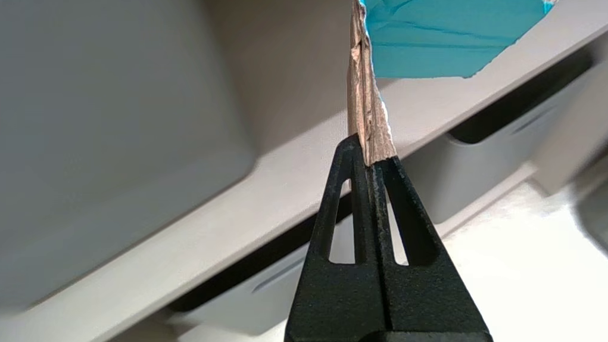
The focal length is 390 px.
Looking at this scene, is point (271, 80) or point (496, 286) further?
point (496, 286)

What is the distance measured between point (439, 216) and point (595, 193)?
25.0 cm

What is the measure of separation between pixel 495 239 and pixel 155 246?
0.648 m

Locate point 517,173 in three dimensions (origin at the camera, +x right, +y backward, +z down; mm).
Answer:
(416, -726, 5)

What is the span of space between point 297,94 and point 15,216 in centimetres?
27.1

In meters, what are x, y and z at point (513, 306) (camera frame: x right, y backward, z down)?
(0.378, -0.675, 0.245)

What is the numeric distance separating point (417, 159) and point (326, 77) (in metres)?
0.174

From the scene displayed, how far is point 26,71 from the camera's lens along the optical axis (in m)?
0.186

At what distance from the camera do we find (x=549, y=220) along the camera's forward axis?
0.740 metres

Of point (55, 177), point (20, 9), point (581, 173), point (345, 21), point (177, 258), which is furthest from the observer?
point (581, 173)

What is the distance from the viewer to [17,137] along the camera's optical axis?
0.206 m

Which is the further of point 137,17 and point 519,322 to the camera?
point 519,322

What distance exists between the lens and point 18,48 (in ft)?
0.581

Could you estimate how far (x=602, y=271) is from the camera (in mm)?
672

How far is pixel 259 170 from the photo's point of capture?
0.380m

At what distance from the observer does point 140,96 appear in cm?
23.4

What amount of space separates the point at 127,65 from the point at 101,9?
0.034 meters

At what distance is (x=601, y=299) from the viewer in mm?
658

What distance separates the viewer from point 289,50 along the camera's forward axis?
46.1cm

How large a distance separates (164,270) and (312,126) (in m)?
0.193

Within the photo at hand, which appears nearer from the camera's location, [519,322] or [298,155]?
[298,155]

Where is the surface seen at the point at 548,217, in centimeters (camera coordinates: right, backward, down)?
(49.1, -74.3, 9.4)

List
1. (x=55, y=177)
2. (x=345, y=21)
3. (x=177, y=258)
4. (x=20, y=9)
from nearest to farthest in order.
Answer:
(x=20, y=9) → (x=55, y=177) → (x=177, y=258) → (x=345, y=21)
